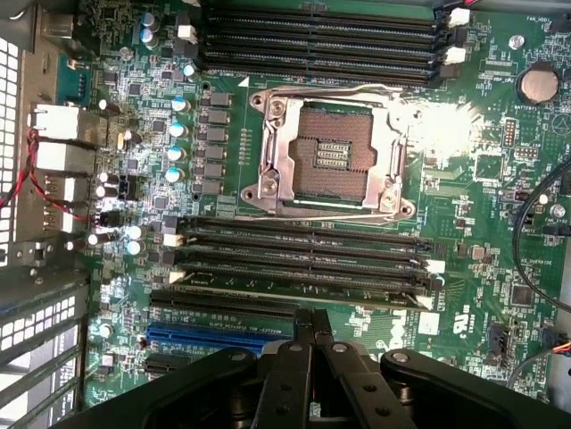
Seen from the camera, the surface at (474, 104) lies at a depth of 20.1cm.
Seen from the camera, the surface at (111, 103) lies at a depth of 20.4cm.
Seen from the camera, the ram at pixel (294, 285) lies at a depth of 20.7cm.
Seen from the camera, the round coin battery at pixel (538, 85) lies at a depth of 19.5cm.
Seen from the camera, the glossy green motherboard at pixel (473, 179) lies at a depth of 20.3cm.
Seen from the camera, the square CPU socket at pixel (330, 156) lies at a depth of 20.5cm.
